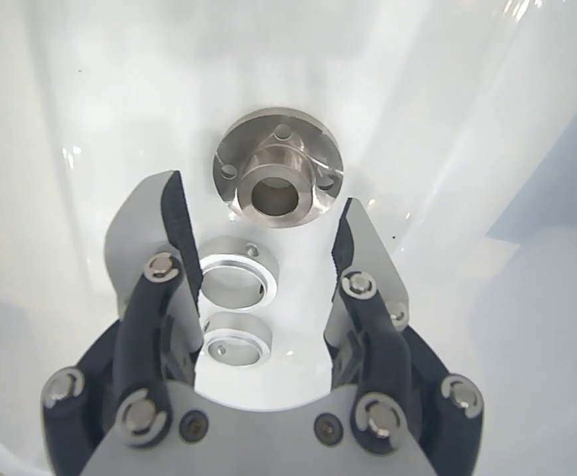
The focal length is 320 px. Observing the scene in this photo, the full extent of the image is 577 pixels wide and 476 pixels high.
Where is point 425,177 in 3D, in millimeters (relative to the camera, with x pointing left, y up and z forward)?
(-60, 27, 141)

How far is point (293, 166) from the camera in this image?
11.5 cm

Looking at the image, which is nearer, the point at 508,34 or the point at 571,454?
the point at 508,34

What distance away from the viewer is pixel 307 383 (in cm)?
27.1

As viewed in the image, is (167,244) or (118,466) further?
(167,244)

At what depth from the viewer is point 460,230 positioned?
16.0 centimetres

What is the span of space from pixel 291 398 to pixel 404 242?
19.3 cm

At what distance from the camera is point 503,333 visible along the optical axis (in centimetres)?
24.0

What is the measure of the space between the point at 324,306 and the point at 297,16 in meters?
0.157

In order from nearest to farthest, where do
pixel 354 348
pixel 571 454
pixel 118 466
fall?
1. pixel 118 466
2. pixel 354 348
3. pixel 571 454

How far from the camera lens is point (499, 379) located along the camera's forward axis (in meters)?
0.246

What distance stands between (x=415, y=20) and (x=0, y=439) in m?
0.264

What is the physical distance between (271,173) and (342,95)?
42 millimetres

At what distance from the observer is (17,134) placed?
132 millimetres

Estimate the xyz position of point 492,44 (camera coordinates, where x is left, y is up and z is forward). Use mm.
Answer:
(-71, 67, 106)

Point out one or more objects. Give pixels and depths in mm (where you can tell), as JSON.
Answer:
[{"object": "steel flanged hub", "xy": [277, 177], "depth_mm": 117}, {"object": "clear plastic bin", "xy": [443, 51]}]

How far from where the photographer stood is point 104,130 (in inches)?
5.13

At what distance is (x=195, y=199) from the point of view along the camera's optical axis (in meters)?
0.154
